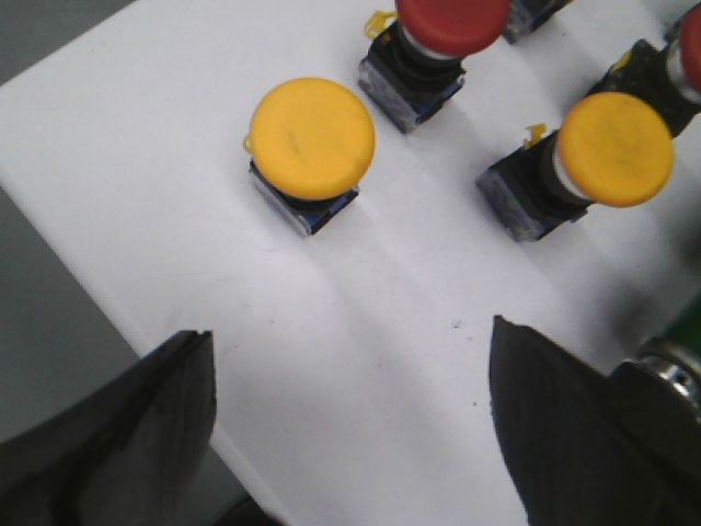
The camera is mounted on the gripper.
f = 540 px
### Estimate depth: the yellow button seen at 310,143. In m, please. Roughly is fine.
~0.16 m

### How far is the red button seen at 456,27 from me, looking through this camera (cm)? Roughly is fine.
~17 cm

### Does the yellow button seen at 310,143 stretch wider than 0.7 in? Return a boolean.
true

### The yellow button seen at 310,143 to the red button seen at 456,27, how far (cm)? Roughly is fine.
~6 cm

